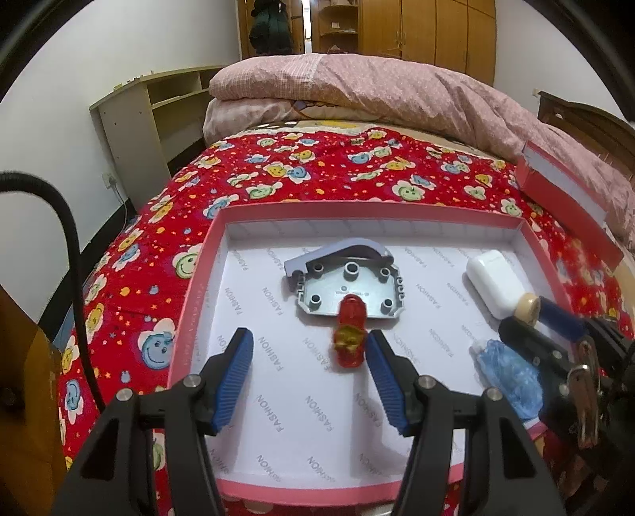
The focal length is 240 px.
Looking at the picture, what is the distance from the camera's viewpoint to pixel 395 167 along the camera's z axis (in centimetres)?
27.5

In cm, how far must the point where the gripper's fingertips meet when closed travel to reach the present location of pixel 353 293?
4.3

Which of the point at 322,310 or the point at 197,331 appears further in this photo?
the point at 322,310

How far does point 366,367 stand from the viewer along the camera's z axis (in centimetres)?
12.8

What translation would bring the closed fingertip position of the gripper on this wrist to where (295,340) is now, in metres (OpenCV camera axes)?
(-0.006, 0.006, 0.009)

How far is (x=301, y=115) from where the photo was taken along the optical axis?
0.54m

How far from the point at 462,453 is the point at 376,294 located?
120 millimetres

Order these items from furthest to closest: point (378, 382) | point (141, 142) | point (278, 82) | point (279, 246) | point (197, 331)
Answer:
1. point (141, 142)
2. point (278, 82)
3. point (279, 246)
4. point (197, 331)
5. point (378, 382)

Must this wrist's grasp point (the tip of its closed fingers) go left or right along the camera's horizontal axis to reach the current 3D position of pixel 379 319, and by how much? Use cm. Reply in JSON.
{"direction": "right", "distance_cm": 4.5}

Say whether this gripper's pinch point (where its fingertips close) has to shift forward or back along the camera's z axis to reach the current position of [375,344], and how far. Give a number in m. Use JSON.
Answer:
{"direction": "back", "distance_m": 0.026}

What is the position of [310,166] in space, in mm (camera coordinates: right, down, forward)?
(5, -132, 288)

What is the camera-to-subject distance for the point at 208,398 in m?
0.07

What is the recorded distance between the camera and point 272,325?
0.14 m

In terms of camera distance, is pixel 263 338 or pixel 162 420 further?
pixel 263 338

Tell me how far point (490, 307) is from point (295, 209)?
16.0cm

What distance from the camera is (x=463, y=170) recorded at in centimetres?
32.6

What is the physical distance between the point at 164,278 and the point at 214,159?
0.839 feet

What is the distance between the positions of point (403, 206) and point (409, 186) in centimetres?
9.2

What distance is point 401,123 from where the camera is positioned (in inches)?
20.38

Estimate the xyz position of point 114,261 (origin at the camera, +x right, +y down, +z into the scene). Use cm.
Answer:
(-19.9, -1.0, 19.4)

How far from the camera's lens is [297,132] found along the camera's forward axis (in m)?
0.41

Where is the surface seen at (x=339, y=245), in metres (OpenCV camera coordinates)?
(0.021, -0.017, 0.160)

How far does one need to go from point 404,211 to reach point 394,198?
6.3cm

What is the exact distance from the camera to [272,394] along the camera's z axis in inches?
4.74

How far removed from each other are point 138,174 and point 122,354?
128.2 cm

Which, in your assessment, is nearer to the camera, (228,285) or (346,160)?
(228,285)

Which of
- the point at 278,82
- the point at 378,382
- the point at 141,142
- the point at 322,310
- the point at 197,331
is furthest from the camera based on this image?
the point at 141,142
